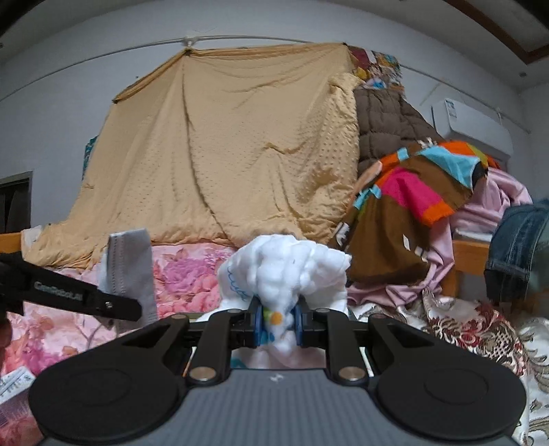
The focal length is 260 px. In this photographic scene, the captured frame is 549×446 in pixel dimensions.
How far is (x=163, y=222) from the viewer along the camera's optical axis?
2.368ft

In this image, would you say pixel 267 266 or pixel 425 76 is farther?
pixel 425 76

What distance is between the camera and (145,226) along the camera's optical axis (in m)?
0.716

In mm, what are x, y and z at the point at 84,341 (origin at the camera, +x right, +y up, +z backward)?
(-368, -197, -350)

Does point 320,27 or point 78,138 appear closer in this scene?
point 78,138

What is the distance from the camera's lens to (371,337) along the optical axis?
81 millimetres

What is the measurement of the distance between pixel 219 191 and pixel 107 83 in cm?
109.0

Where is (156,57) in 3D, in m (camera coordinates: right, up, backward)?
(-0.689, 1.027, -1.049)

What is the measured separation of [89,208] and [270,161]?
0.787 meters

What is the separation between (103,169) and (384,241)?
114.9 cm

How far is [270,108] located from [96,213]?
0.866 metres

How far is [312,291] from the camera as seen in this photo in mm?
130

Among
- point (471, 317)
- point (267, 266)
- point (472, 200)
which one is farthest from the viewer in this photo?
point (472, 200)

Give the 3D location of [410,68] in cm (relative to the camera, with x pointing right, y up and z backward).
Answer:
(90.0, 115.1, -126.2)

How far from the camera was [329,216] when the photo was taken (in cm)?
68.5

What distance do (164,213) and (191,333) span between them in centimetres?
75.7

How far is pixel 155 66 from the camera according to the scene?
1.056 meters

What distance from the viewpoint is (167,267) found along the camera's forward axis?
2.063 ft

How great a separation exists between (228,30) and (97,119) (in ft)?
2.949

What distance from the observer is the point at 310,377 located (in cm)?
5.6

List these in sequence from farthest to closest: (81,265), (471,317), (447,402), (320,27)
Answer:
(320,27), (81,265), (471,317), (447,402)

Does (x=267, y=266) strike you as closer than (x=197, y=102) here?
Yes

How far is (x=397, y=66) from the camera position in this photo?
1.237 metres
